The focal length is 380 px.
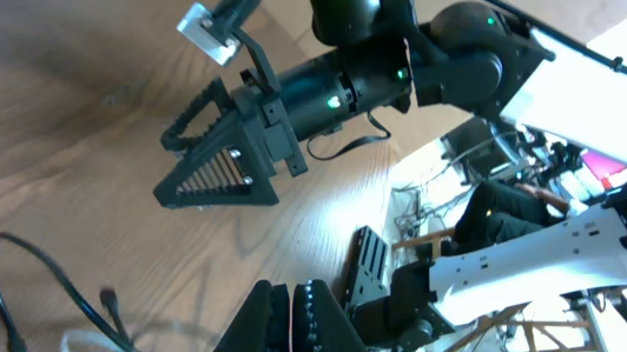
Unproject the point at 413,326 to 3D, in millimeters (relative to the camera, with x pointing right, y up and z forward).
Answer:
(118, -180, 467)

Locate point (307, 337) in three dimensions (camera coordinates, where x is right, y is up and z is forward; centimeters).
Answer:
(-0.1, -3.0, 7.1)

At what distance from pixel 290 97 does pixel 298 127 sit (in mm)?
23

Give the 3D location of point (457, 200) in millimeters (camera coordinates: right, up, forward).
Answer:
(1122, -192, 3061)

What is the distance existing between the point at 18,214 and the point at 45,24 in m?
0.26

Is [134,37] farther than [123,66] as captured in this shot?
Yes

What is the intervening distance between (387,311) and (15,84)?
51.1 centimetres

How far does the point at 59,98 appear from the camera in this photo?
0.42 metres

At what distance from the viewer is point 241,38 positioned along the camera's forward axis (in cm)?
25.2

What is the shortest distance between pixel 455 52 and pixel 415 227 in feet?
9.27

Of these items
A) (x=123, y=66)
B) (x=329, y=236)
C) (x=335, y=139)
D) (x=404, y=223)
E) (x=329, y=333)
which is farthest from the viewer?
(x=404, y=223)

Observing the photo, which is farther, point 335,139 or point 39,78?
point 335,139

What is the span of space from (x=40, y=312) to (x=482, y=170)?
13.110ft

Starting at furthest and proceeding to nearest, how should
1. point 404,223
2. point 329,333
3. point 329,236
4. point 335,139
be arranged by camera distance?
1. point 404,223
2. point 335,139
3. point 329,236
4. point 329,333

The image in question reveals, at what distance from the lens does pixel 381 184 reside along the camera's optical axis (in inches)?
34.69

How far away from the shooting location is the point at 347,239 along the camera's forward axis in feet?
2.24

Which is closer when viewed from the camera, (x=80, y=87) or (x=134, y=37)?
(x=80, y=87)

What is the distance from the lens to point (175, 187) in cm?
24.6

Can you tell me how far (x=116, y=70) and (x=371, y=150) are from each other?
60.1 cm

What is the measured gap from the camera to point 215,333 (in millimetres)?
422

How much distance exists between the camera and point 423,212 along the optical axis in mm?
3104

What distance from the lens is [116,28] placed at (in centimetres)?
53.3

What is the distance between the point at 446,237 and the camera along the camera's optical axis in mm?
2313
